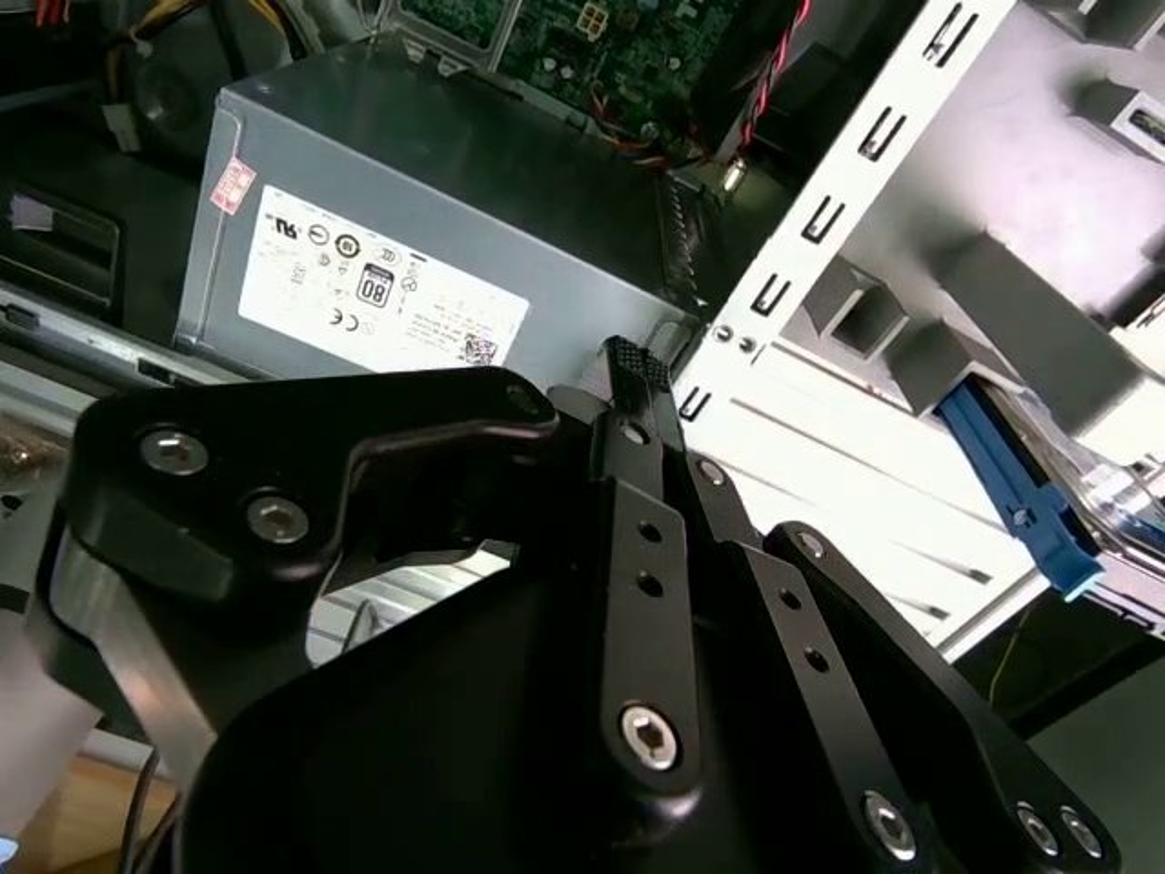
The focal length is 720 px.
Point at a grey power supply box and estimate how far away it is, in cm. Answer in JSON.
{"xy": [397, 219], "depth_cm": 19.5}
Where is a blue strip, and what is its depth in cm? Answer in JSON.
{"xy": [1029, 508], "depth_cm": 27.6}
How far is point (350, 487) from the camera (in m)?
0.08
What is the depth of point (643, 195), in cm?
28.0
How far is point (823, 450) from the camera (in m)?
0.42
